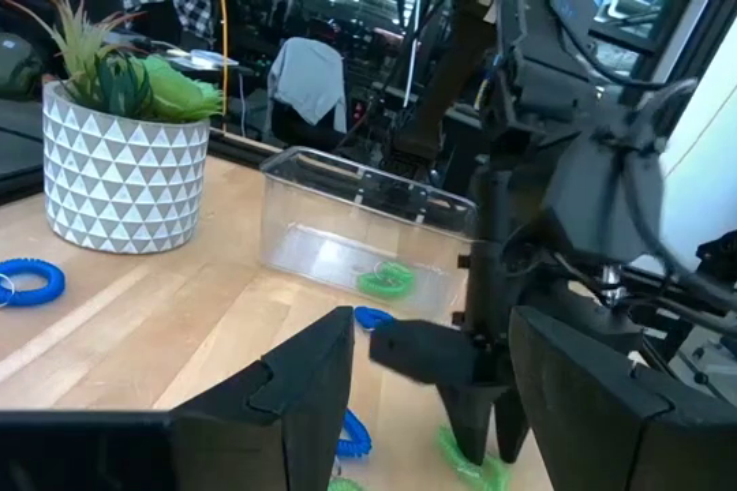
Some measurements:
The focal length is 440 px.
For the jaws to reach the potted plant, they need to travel 9.1 inches to the left, 1.6 inches up and 11.0 inches forward.
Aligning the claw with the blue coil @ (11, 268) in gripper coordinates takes 11.9 inches to the left and 2.8 inches down.
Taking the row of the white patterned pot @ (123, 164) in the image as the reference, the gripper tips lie below it.
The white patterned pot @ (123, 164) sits 14.2 inches from the gripper's fingertips.
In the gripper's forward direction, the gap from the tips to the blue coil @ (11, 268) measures 8.3 inches.
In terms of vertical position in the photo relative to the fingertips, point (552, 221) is further up.
